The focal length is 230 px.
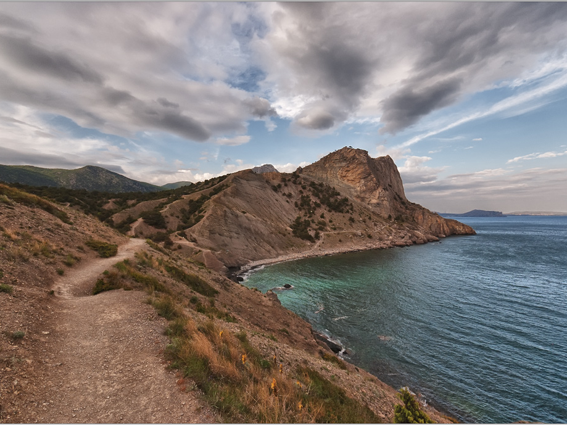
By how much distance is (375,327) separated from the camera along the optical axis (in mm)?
23550

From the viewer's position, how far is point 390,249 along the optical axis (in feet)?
243

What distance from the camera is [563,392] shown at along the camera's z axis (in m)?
15.9

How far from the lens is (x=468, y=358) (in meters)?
18.9

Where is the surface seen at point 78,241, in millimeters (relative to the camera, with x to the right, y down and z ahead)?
(-15661, 2291, 17657)

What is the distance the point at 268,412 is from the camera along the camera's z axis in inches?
243

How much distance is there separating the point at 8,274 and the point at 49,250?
4.76 meters

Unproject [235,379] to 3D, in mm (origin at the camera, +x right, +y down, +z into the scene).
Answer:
(-1454, 5132, 7105)

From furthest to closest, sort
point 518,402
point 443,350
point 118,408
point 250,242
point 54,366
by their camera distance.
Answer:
point 250,242
point 443,350
point 518,402
point 54,366
point 118,408

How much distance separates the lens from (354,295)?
106 ft

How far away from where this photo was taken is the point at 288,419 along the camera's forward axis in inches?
257

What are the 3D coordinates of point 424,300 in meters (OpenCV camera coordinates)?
(18.33, 11.54, 30.52)

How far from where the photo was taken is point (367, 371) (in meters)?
17.4

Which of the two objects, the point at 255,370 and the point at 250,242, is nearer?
the point at 255,370

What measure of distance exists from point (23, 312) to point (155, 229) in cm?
4362

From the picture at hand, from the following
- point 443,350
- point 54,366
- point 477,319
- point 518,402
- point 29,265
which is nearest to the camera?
point 54,366

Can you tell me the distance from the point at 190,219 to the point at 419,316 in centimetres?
4652

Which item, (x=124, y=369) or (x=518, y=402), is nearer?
(x=124, y=369)

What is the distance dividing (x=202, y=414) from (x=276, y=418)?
201 cm

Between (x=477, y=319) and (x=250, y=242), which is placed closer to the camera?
(x=477, y=319)

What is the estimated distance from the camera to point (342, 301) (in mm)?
30284

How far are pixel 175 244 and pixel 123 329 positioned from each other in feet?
108

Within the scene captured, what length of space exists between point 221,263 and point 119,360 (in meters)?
32.0
